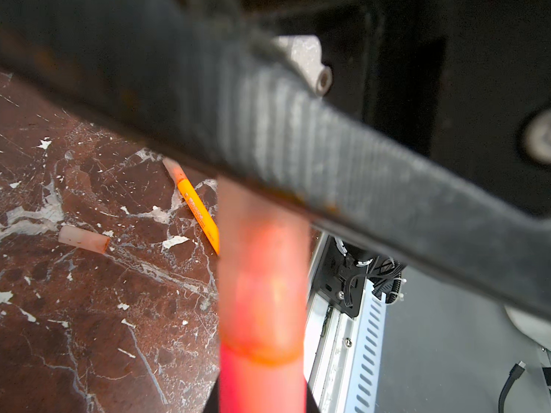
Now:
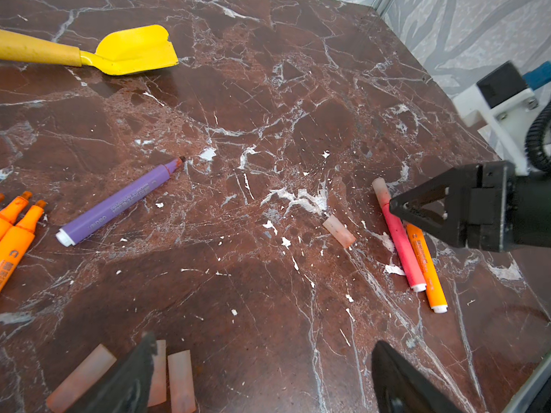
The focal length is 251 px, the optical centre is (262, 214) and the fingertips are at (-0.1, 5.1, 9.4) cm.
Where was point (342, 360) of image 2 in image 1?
[128, 379]
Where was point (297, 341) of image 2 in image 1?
[58, 405]
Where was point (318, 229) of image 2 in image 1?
[56, 250]
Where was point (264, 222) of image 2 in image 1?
out of view
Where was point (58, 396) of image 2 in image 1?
out of view
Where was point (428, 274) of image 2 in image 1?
[205, 226]
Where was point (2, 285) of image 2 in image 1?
out of view
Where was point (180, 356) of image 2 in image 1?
out of view
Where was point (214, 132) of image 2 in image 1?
out of view
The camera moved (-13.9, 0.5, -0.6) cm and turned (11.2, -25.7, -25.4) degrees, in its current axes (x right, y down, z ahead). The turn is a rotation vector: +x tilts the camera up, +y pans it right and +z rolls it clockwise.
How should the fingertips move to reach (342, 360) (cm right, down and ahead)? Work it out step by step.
Same point in image 1: (128, 379)
Lens distortion: small
Corrected for the turn = (128, 379) rotated by (-11.2, 25.7, 25.4) degrees = (179, 369)
Parallax in x = 179 − 342 = -163 px
Pixels from centre = 179 − 262 = -83 px
Depth = (focal length × move right − pixels from centre × move ahead) / parallax = (251 × (-13.9) − (-83) × (-0.6)) / (-163) = (-3488.9 − 49.8) / (-163) = -3538.7 / (-163) = 21.7 cm
Right of the camera ≈ 7.0 cm
Down from the camera ≈ 11.9 cm
Offset = (right, down, depth) − fingertips = (7.0, 11.9, 21.7) − (-0.1, 5.1, 9.4) = (7.1, 6.8, 12.3) cm
Between the fingers? no
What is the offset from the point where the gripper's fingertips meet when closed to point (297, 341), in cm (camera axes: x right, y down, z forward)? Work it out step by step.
Same point in image 1: (58, 405)
Lens distortion: small
Corrected for the turn = (58, 405) rotated by (-11.2, 25.7, 25.4) degrees = (130, 351)
Parallax in x = 130 − 297 = -167 px
Pixels from centre = 130 − 262 = -132 px
Depth = (focal length × move right − pixels from centre × move ahead) / parallax = (251 × (-13.9) − (-132) × (-0.6)) / (-167) = (-3488.9 − 79.2) / (-167) = -3568.1 / (-167) = 21.4 cm
Right of the camera ≈ 3.0 cm
Down from the camera ≈ 10.2 cm
Offset = (right, down, depth) − fingertips = (3.0, 10.2, 21.4) − (-0.1, 5.1, 9.4) = (3.1, 5.1, 12.0) cm
Between the fingers? no
